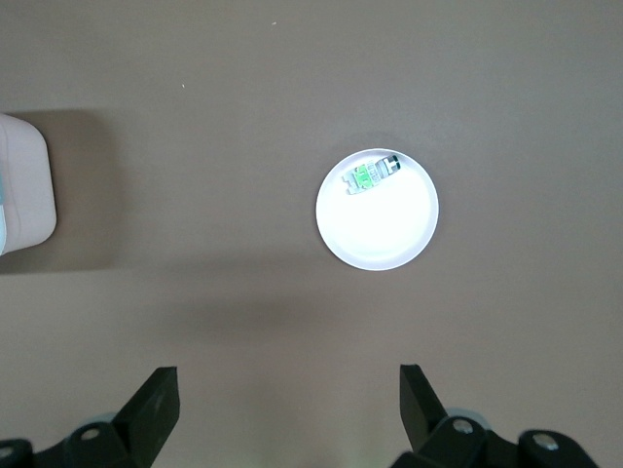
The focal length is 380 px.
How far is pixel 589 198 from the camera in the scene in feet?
1.87

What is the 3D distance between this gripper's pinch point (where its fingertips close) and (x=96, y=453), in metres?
0.08

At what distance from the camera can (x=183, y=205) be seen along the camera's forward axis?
0.60 metres

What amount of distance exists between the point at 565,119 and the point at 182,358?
711 millimetres

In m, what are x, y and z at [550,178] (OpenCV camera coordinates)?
(0.361, -0.086, 0.569)

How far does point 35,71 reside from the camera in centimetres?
58.3

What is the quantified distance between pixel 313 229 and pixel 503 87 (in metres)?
0.35

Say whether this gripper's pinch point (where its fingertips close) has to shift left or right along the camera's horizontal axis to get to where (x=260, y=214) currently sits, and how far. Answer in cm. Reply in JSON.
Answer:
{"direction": "left", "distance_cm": 7.3}

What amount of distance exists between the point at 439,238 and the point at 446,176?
0.312 ft

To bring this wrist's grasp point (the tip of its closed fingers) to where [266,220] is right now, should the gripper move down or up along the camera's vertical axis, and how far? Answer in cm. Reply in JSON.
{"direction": "up", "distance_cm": 8.3}

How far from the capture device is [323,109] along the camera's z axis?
57.1cm

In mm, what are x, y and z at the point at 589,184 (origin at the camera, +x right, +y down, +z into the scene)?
(419, -77, 567)

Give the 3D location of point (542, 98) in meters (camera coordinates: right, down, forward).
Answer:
(0.340, -0.203, 0.555)

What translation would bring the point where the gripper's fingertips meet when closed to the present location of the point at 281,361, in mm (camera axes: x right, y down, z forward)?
(-42, 149, 462)

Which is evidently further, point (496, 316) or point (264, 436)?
point (264, 436)

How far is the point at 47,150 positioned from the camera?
591mm

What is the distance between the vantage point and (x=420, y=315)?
23.83 inches

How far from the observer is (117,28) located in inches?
22.41

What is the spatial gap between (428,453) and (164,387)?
9.3 centimetres

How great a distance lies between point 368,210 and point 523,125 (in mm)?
263

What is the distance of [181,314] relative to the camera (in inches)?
24.52

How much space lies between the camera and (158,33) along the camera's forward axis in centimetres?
56.7

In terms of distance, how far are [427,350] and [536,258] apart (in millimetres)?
224

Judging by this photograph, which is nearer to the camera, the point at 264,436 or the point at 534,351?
the point at 534,351
